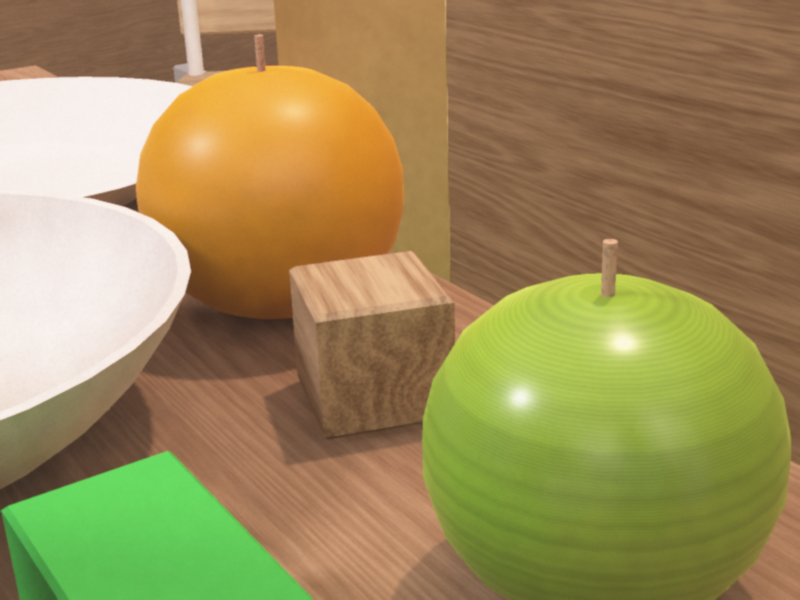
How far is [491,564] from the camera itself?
19.9cm

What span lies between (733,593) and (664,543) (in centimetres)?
4.9

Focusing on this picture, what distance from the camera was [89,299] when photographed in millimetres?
320

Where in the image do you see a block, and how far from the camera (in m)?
(369, 340), 0.274 m

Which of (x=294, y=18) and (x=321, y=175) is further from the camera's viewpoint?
(x=294, y=18)

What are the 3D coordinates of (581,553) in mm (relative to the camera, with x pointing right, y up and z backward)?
(30, -42, -187)

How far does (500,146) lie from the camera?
2.829 ft

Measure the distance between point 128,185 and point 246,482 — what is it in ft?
0.54

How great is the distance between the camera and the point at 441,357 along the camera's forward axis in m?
0.28

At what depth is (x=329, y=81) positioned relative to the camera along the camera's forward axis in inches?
13.06

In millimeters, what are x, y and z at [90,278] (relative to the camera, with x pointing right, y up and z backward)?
(-88, 6, -324)

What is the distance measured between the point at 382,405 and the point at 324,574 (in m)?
0.06

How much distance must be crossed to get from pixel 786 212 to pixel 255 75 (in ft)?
1.38

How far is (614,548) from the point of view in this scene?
18.5cm

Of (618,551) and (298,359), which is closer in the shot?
(618,551)

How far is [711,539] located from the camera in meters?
0.19

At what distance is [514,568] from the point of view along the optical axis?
19.5 cm

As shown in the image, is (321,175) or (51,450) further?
(321,175)
